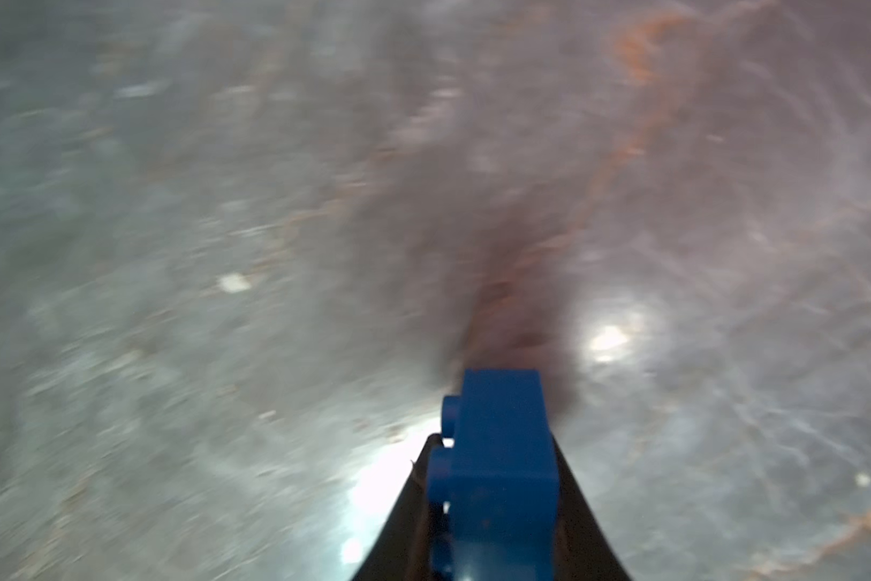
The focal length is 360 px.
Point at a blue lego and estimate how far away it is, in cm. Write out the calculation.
Location: (495, 475)
Edge pixels: (427, 475), (558, 475)
Size in pixels = 558 − 427 = 131 px
Physical size ≈ 2.4 cm
Distance = focal length × physical size ÷ size in pixels = 360 × 2.4 ÷ 131 = 6.6 cm
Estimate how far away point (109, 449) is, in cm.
11.8
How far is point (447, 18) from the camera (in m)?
0.09
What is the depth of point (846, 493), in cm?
10.9
